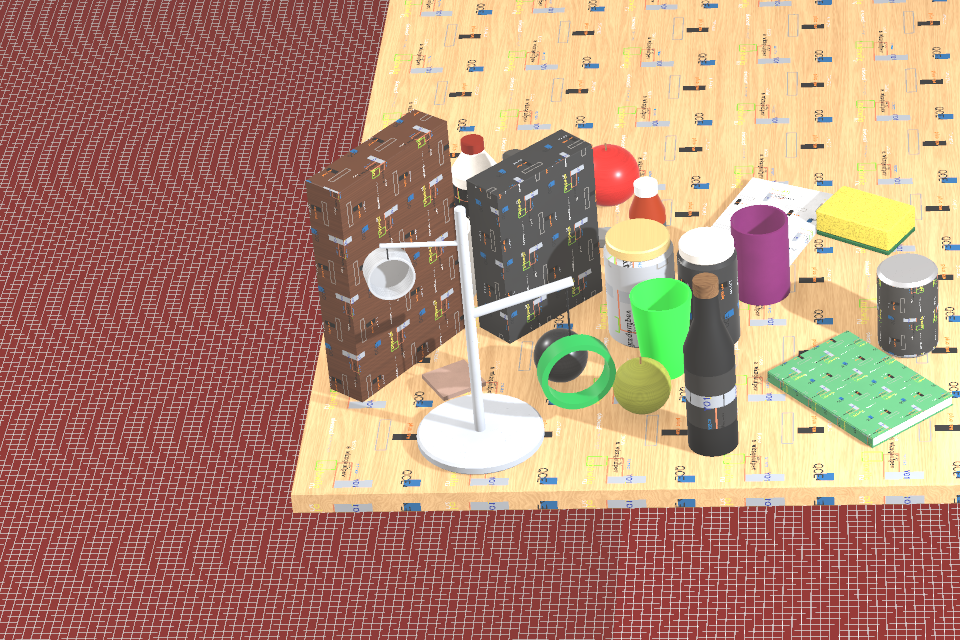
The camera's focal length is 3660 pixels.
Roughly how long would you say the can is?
Roughly 0.13 metres
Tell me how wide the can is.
Roughly 0.07 metres
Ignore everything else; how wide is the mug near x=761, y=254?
Roughly 0.06 metres
